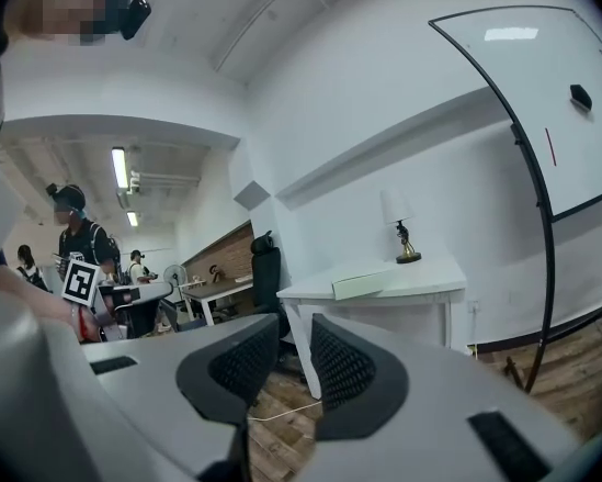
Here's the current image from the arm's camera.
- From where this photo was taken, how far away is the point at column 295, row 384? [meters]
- ~0.989 m.
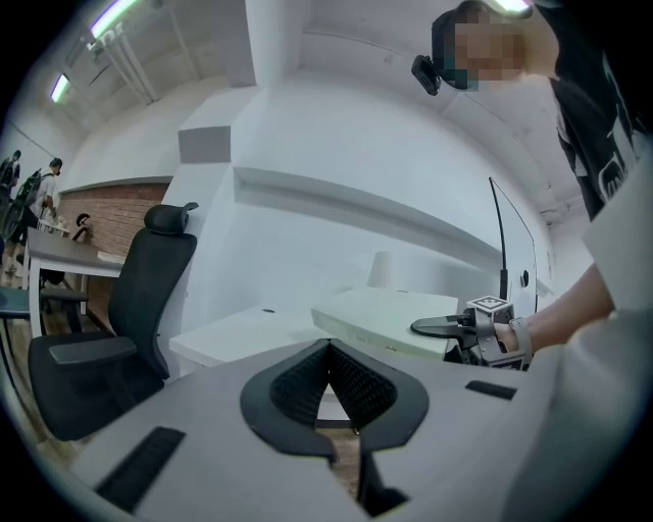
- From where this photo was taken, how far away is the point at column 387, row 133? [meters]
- ~0.952 m.
